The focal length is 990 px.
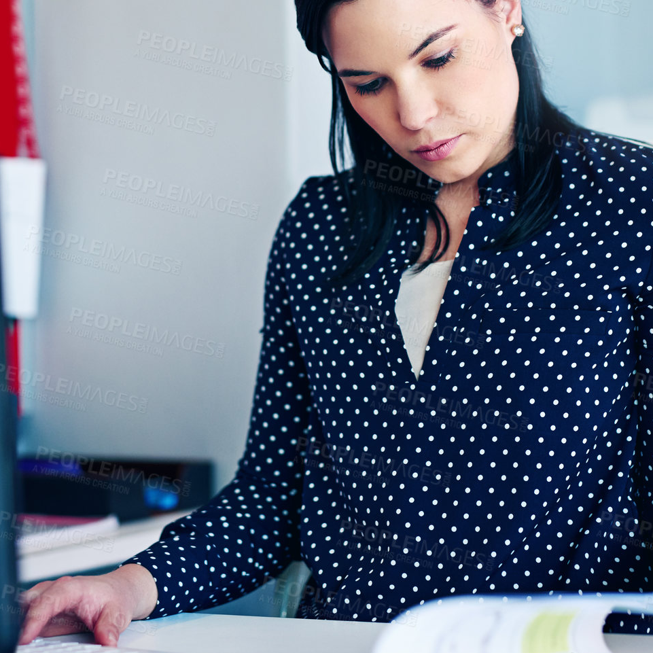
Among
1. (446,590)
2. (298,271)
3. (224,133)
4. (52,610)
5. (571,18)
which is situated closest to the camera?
(52,610)

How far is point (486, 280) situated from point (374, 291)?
143 mm

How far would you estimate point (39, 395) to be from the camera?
75.5 inches

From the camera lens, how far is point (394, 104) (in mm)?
1051

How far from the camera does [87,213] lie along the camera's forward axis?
6.01 ft

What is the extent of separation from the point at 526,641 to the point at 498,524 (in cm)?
46

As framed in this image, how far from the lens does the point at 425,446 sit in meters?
1.06

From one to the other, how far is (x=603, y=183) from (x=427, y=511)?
0.40m

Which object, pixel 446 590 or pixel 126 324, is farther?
pixel 126 324

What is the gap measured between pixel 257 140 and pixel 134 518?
24.7 inches

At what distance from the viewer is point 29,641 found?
749mm

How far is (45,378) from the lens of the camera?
1.92 meters

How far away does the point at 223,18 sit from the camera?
5.23 feet

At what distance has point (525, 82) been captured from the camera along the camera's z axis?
3.81ft

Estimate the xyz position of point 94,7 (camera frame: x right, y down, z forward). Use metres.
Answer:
(-0.42, -0.58, 1.78)

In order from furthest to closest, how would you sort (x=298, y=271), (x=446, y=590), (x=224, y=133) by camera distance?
(x=224, y=133), (x=298, y=271), (x=446, y=590)

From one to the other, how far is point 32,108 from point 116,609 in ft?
4.30

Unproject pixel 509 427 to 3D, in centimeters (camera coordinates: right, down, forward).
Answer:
(19, 11, 104)

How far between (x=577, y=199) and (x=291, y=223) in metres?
0.37

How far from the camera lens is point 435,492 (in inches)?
41.5

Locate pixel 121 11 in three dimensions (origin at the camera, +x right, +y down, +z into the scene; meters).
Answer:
(-0.36, -0.56, 1.74)

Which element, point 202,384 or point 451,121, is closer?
point 451,121

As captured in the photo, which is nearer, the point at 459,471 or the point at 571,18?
the point at 459,471
